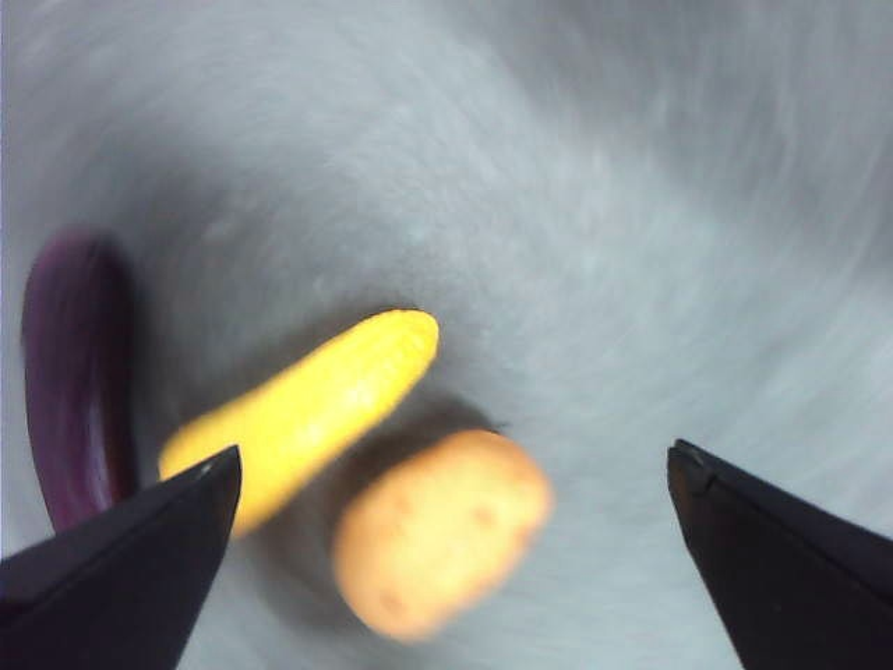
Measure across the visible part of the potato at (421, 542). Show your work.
Physical size ≈ 9.4 cm
Edges: (344, 600), (533, 461)
Size in pixels = √((533 − 344)² + (600 − 461)²) = 235 px
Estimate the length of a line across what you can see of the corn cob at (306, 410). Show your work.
Physical size ≈ 4.4 cm
Edges: (277, 374), (341, 452)
Size in pixels = √((341 − 277)² + (452 − 374)²) = 101 px
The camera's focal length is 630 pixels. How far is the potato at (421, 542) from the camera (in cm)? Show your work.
Depth = focal length × physical size / size in pixels = 630 × 9.4 / 235 = 25.2 cm
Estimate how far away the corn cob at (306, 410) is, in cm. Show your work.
Depth = focal length × physical size / size in pixels = 630 × 4.4 / 101 = 27.4 cm
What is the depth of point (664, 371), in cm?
31.6
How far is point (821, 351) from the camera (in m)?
0.324
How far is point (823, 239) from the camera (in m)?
0.338
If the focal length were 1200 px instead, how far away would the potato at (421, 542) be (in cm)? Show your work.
Depth = focal length × physical size / size in pixels = 1200 × 9.4 / 235 = 48.0 cm
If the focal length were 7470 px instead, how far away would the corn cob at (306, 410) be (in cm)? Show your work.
Depth = focal length × physical size / size in pixels = 7470 × 4.4 / 101 = 325.4 cm
